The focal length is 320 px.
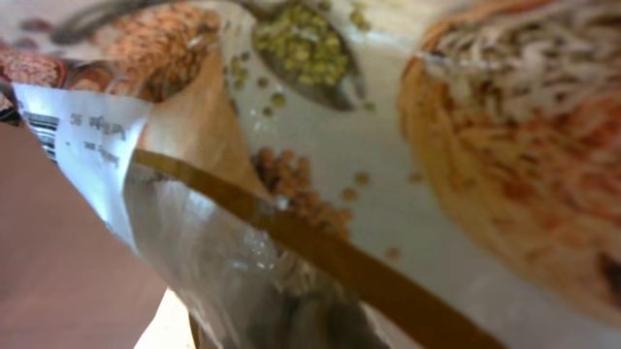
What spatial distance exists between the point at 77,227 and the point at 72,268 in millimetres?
45

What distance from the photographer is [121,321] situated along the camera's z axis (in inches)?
11.51

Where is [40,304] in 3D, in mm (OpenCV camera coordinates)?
(-248, 122, 289)

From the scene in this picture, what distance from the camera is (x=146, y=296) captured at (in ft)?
1.009

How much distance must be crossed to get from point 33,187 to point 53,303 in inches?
5.51

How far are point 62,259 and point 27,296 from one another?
0.039m

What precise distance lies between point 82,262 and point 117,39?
283mm

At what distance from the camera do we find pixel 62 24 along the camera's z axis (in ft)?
0.419

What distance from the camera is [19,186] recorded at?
347 millimetres

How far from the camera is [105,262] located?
319 mm

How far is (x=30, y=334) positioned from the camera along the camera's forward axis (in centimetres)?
27.6

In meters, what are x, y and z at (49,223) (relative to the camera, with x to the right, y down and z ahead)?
(-0.273, 0.053, 0.330)

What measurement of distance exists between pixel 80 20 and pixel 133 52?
2.8 cm

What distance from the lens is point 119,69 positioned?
0.407ft

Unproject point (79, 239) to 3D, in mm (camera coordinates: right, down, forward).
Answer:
(-239, 70, 327)

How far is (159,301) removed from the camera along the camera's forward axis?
30.7 centimetres

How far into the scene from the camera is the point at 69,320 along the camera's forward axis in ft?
0.938
